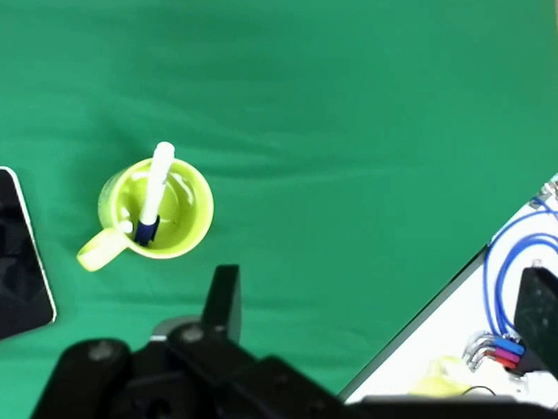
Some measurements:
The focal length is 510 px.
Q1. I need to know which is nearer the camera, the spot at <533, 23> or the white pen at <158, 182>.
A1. white pen at <158, 182>

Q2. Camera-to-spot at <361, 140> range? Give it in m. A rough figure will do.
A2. 0.65

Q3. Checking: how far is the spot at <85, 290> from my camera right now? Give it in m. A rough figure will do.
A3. 0.50

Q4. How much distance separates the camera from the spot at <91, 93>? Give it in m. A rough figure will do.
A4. 0.50

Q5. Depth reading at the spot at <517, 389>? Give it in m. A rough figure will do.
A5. 0.80

